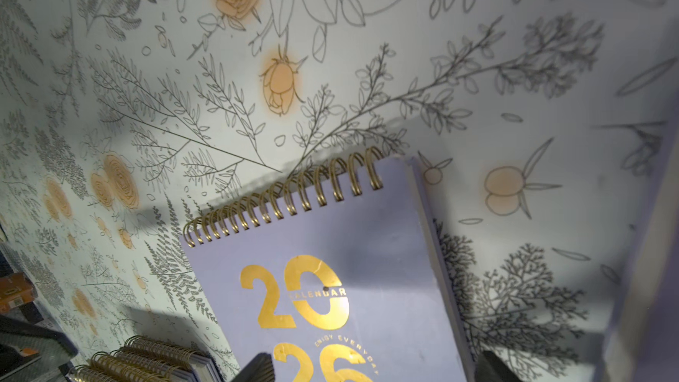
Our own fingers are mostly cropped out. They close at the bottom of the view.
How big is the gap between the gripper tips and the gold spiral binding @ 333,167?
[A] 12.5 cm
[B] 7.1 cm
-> B
